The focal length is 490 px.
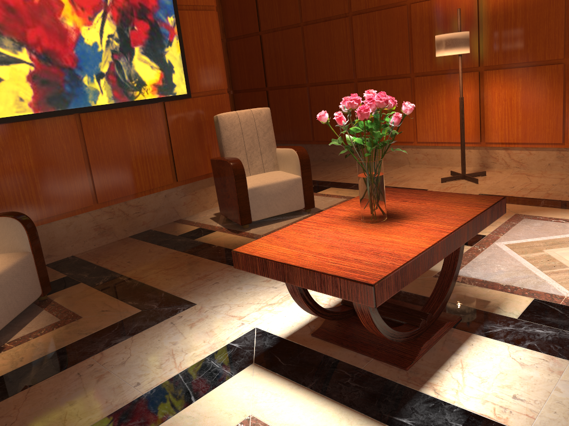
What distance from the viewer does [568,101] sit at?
4.68 meters

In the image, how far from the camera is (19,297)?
287 cm

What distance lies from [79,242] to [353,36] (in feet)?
13.3

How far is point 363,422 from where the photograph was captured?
176 centimetres

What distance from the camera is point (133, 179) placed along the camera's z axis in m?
4.33

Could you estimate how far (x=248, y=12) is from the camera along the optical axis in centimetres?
722

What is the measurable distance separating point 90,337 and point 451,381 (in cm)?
182

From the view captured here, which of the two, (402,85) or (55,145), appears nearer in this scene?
(55,145)

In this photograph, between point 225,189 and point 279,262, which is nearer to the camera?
point 279,262

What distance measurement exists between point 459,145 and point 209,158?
2792 millimetres

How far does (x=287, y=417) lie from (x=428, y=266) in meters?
0.78

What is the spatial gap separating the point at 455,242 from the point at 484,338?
0.50 m

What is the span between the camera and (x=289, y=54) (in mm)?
6877

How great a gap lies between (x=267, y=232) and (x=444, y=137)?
268cm

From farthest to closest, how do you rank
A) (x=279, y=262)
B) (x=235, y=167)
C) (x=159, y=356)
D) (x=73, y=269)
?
1. (x=235, y=167)
2. (x=73, y=269)
3. (x=159, y=356)
4. (x=279, y=262)

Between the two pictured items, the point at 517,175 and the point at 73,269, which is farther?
the point at 517,175

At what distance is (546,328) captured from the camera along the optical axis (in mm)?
2210

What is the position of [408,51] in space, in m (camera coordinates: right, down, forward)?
(1.42, -1.63, 5.65)

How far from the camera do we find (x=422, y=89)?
18.5ft

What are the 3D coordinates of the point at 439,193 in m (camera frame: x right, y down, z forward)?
(0.82, 0.00, 2.61)

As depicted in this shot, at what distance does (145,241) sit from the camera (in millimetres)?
4185

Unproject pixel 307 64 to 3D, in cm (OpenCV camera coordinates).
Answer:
(31, -176, 670)

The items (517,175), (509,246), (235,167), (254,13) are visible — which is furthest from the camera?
(254,13)
